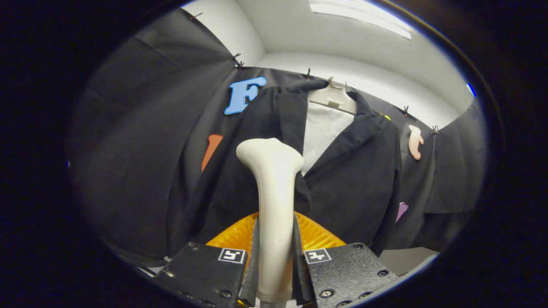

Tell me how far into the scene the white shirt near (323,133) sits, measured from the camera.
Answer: Maybe 9.9 in.
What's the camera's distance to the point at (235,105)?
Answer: It's 31.5 in away.
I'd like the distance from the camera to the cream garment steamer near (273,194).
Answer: Roughly 4.7 in from the viewpoint.
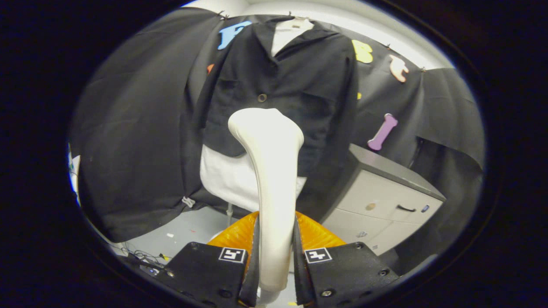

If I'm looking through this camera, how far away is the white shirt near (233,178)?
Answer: Maybe 14.3 in.
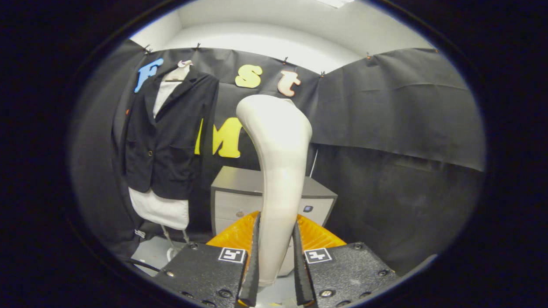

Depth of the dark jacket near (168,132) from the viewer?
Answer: The depth is 16.4 in.
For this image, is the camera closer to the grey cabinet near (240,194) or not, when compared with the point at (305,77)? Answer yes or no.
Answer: Yes.
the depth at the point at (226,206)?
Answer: Its depth is about 18.0 in.
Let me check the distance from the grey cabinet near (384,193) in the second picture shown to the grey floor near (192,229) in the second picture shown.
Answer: Straight line: 50.9 in.
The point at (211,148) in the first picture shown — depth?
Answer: It's roughly 29.4 in from the lens.
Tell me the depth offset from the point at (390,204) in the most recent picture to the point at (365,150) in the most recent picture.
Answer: Around 8.6 in deeper.
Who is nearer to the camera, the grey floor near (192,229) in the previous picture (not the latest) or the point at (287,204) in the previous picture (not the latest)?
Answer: Pretty sure it's the point at (287,204) in the previous picture (not the latest).
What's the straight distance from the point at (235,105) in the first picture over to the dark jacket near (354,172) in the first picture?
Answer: Roughly 31.4 in.
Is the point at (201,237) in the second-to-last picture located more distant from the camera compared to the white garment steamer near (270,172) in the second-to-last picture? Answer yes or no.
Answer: Yes.
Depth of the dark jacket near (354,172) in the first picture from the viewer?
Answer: I'd say 8.2 in.
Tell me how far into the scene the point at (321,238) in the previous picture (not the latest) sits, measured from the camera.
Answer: It's about 3.2 in away.
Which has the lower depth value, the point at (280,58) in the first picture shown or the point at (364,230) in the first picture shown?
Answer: The point at (364,230) in the first picture shown, I think.
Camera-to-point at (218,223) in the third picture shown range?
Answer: 18.5 in, roughly.
